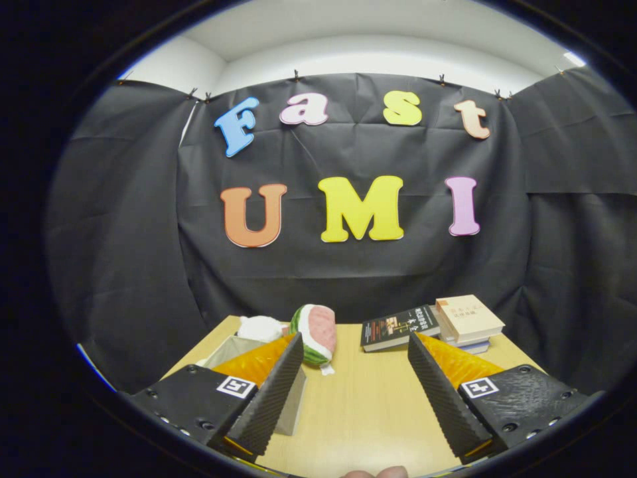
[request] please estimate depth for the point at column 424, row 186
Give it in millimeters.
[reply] 810 mm
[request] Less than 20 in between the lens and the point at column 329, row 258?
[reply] No
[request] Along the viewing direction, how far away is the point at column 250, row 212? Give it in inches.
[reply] 37.2 in
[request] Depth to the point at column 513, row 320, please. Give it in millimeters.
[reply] 713 mm
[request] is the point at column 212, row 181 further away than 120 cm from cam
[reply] No
